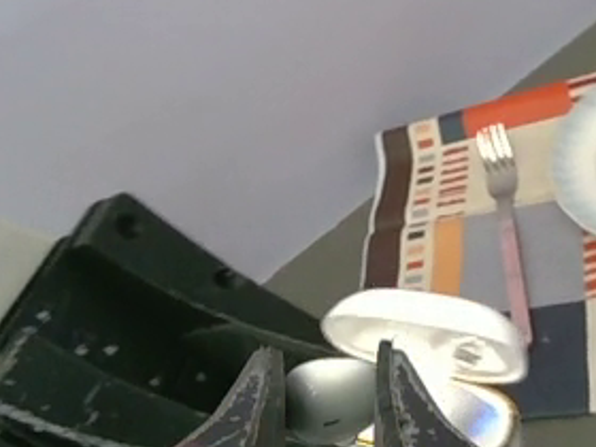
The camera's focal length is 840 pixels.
Prompt: How far apart are the point at (160,194) and the point at (580,190) in real space, point to point? Use cm.
Response: approx. 34.0 centimeters

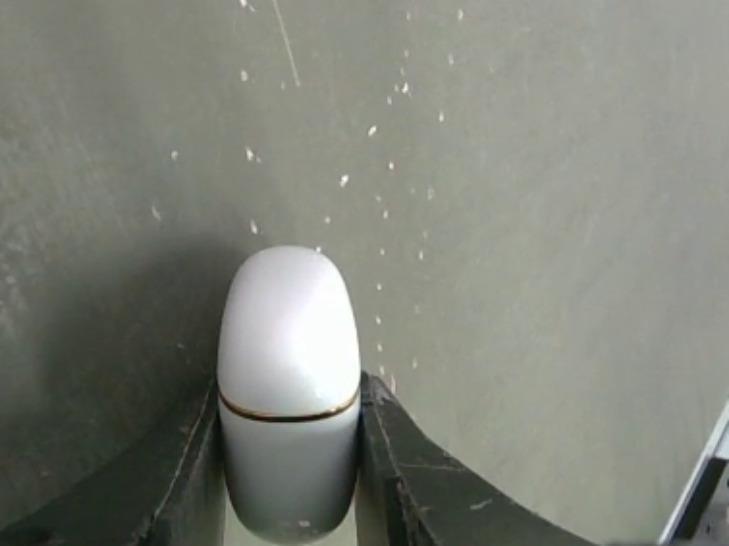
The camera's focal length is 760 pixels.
Prompt: How far apart are the point at (209,417) and the point at (74,521) in real space, point to point? Use cm.
Response: approx. 4.3 centimeters

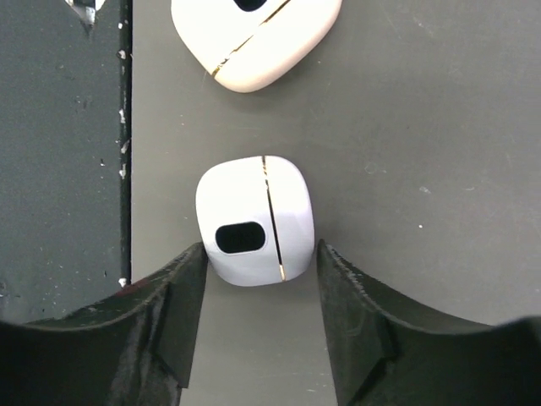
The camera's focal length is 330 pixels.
Prompt: How far apart are the point at (134,76) and the point at (231,157) in real space, point to point? Use cm.
Response: approx. 4.9 centimeters

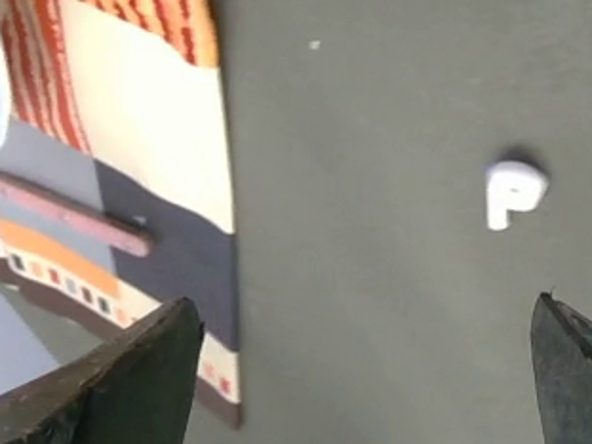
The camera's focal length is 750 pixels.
Prompt: How far apart are the point at (486,180) and the point at (141,383) in real space, point to point? Use cm.
Response: approx. 16.4 centimeters

